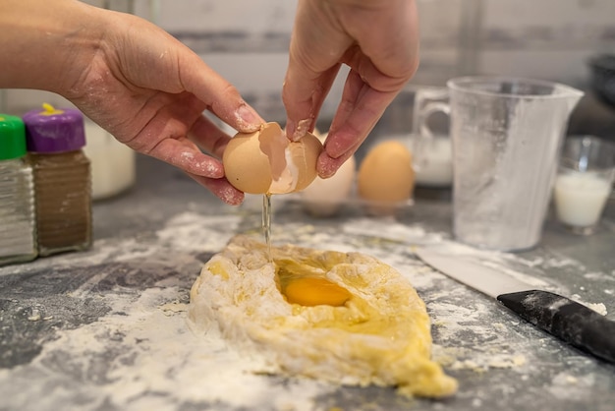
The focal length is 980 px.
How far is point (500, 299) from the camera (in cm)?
63.4
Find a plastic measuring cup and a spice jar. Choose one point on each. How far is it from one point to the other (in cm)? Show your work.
Plastic measuring cup: at (504, 157), depth ≈ 72.2 cm
Spice jar: at (60, 179), depth ≈ 68.8 cm
Difference in the image plane ≈ 31.8 cm
Depth difference = 72.2 - 68.8 = 3.4 cm
Total distance = √(difference in the image plane² + depth difference²) = √(31.8² + 3.4²) = 32.0 cm
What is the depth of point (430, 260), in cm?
70.1
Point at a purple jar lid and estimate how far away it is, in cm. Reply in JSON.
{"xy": [54, 130], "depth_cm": 67.2}
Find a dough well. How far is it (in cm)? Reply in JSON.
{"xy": [324, 328], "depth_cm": 57.0}
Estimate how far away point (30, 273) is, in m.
0.667
